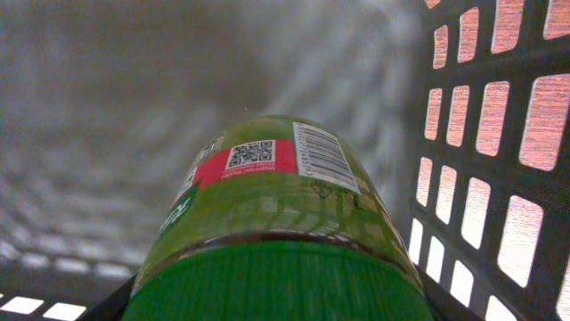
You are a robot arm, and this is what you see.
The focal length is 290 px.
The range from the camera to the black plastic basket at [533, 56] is 0.087 m.
